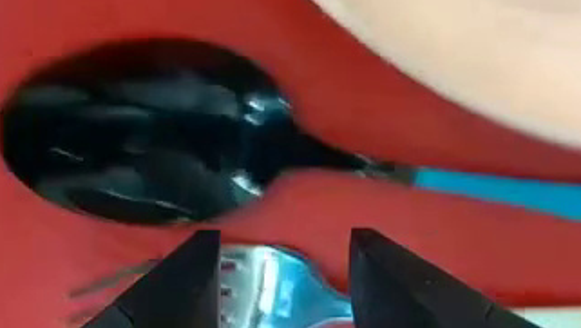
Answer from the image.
The fork at pixel (281, 303): how far in front of the fingers, along the direction the hand points? Tell me briefly.

2.8 cm from the fingertips.

The blue-handled spoon at pixel (152, 135): lateral and vertical shift needed to align the TCP? Answer in a sentence.

Shift 3.0 cm left and 1.5 cm up.

Quick check: fingertips to the blue-handled spoon at pixel (152, 135), along the approach axis, how far? Tell me briefly.

Close to 2.9 cm.

Is the gripper lined up with the fork at pixel (281, 303) to within 5 cm?

yes

